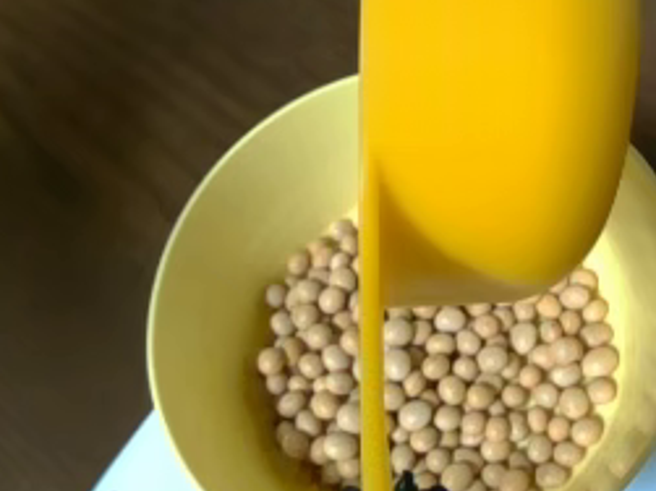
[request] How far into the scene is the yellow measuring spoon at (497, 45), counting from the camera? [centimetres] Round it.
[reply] Close to 9 cm.
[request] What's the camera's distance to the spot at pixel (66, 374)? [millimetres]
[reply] It's 296 mm away.
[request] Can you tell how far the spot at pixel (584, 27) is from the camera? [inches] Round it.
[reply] It's roughly 4 in from the lens.
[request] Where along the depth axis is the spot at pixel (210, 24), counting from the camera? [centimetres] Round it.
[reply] The camera is 35 cm from the spot at pixel (210, 24).
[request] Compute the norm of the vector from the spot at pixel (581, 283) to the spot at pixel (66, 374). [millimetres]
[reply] Roughly 179 mm in a straight line.
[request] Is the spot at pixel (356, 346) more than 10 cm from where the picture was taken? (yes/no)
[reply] yes
